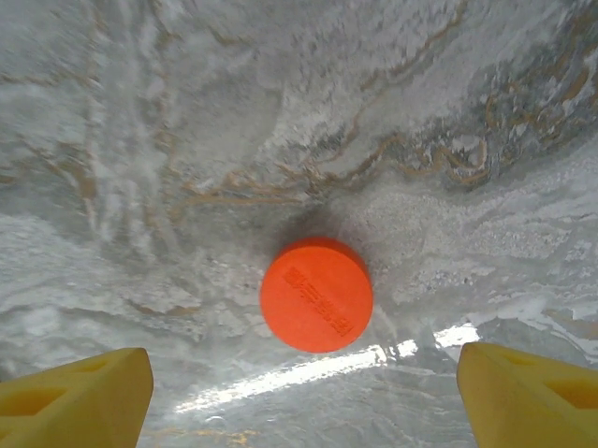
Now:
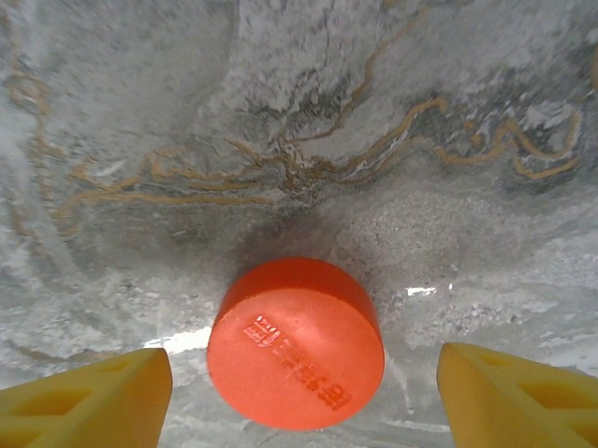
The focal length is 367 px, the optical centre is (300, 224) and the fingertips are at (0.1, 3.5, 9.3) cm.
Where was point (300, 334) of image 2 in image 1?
[319, 280]
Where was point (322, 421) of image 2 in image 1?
[333, 345]
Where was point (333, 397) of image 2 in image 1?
[340, 326]
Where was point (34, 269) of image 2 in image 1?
[152, 248]
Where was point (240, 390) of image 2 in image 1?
[280, 321]
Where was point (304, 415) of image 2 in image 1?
[321, 340]
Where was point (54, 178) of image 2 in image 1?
[172, 189]
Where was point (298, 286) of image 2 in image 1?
[317, 247]
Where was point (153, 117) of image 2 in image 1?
[232, 152]
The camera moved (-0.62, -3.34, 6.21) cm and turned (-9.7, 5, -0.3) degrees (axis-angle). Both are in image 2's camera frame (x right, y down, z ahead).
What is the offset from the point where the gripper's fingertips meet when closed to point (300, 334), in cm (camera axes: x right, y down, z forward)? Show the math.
Same point in image 1: (319, 280)
Lens distortion: small
With the camera's turn undone = (319, 280) rotated by (9.7, -5, 0.3) degrees = (287, 217)
Disparity in y = 217 - 334 = -117 px
Pixels from centre = 217 - 224 = -7 px
Depth = (focal length * move down - pixels from centre * move ahead) / disparity = (367 * (-3.34) - (-7) * 6.21) / (-117) = (-1225.78 - (-43.47)) / (-117) = -1182.31 / (-117) = 10.1 cm
Right of the camera = (x - centre x) * depth / focal length = (300 - 300) * 10.1 / 367 = 0.0 cm
Down from the camera = (y - centre y) * depth / focal length = (334 - 224) * 10.1 / 367 = 3.0 cm
From the fingertips = (right, down, depth) - fingertips = (0.0, 3.0, 10.1) - (0.1, 3.5, 9.3) = (-0.1, -0.5, 0.8) cm
Between the fingers? maybe
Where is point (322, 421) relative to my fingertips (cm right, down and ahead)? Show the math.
Same point in image 1: (333, 345)
Lens distortion: small
With the camera's turn undone = (333, 345) rotated by (9.7, -5, 0.3) degrees = (300, 279)
Disparity in y = 279 - 421 = -142 px
Pixels from centre = 279 - 224 = 55 px
Depth = (focal length * move down - pixels from centre * move ahead) / disparity = (367 * (-3.34) - 55 * 6.21) / (-142) = (-1225.78 - 341.55) / (-142) = -1567.33 / (-142) = 11.0 cm
Right of the camera = (x - centre x) * depth / focal length = (322 - 300) * 11.0 / 367 = 0.7 cm
Down from the camera = (y - centre y) * depth / focal length = (421 - 224) * 11.0 / 367 = 5.9 cm
From the fingertips = (right, down, depth) - fingertips = (0.7, 5.9, 11.0) - (0.1, 3.5, 9.3) = (0.6, 2.4, 1.7) cm
Between the fingers? no
